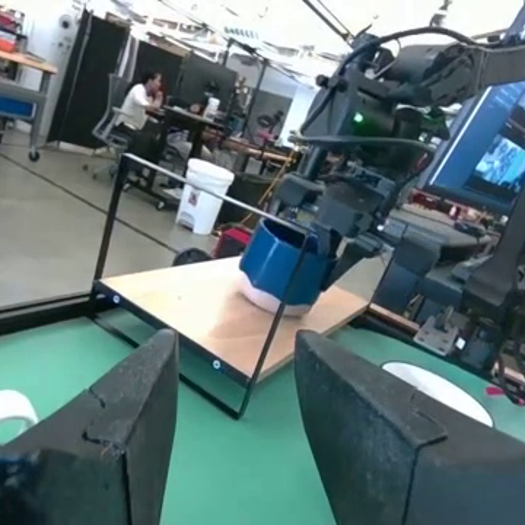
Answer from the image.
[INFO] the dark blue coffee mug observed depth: 21 in
